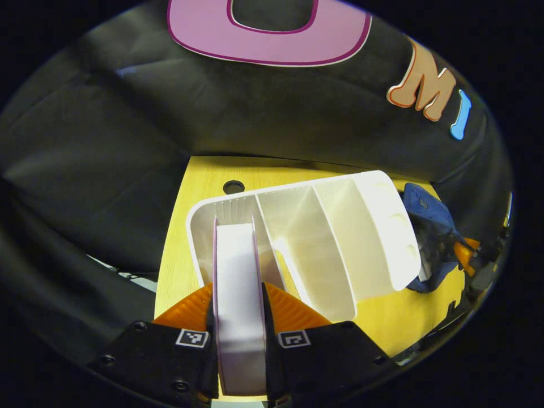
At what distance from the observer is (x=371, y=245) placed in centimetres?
25.4

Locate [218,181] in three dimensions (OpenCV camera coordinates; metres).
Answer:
(-0.143, -0.071, 0.469)

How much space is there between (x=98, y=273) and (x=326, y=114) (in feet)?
2.30

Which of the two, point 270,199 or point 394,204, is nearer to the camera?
point 270,199

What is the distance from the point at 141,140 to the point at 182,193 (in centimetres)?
19.0

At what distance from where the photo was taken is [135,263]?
44.7cm

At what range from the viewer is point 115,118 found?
0.21m

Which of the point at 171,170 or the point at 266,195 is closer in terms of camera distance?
the point at 266,195

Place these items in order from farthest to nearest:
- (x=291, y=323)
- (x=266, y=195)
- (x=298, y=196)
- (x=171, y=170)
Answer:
1. (x=171, y=170)
2. (x=298, y=196)
3. (x=266, y=195)
4. (x=291, y=323)

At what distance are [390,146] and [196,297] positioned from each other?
1.814 ft

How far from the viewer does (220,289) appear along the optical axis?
4.21 inches

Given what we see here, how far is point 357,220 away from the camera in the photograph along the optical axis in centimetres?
28.1

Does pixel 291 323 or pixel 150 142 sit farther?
pixel 150 142

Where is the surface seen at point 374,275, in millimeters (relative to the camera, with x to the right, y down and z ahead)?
(175, 129, 243)

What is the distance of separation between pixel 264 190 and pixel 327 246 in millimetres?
127

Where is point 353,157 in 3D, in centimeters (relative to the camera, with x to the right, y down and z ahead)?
(23.7, -14.7, 46.5)

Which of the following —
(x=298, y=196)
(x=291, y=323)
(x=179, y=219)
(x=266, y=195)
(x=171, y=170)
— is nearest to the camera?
(x=291, y=323)

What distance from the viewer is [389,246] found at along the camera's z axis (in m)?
0.24

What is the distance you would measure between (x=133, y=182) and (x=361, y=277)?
0.54 m

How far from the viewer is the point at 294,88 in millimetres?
255

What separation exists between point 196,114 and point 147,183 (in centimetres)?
24.1

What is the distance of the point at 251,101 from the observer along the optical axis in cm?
28.2

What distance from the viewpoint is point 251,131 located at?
0.36 m
